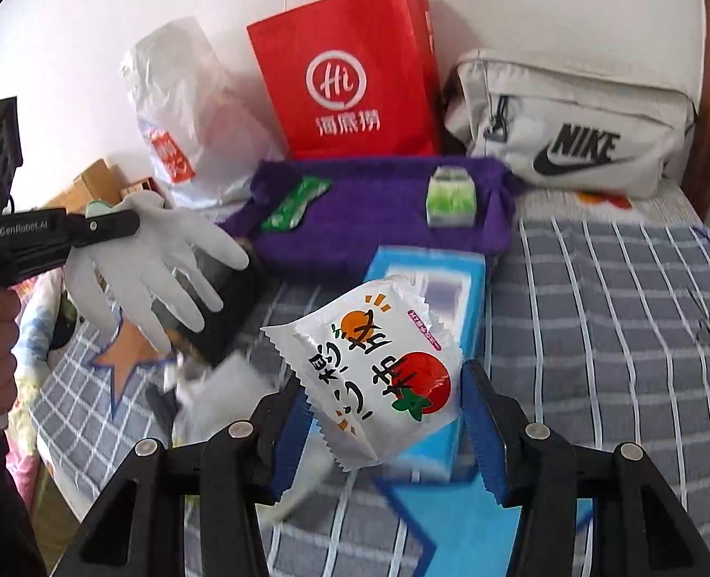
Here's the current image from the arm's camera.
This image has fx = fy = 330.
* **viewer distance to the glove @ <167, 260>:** 21 cm
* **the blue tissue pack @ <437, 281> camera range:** 23 cm
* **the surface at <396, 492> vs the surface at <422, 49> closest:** the surface at <396, 492>
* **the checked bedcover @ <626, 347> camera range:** 20 cm
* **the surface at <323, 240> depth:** 39 cm
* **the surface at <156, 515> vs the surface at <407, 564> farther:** the surface at <407, 564>
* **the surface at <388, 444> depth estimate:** 10 cm
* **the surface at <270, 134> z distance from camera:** 49 cm
